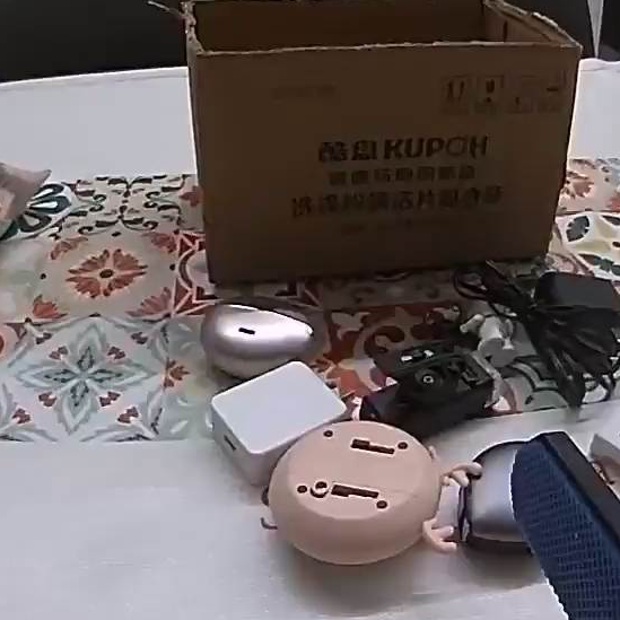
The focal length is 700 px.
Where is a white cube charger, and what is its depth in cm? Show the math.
Location: (273, 409)
Opposite edges: (224, 452), (316, 374)
Apparent size = sqrt((316 - 224)^2 + (452 - 374)^2) = 121 px
True size: about 5.8 cm
Depth = focal length * true size / apparent size = 700 * 5.8 / 121 = 33.6 cm
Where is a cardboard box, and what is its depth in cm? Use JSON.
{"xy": [367, 133], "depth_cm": 37.5}
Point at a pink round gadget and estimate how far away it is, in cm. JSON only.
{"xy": [355, 490], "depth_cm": 25.7}
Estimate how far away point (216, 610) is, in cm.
25.1
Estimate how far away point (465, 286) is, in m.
0.379
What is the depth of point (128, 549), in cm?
27.7
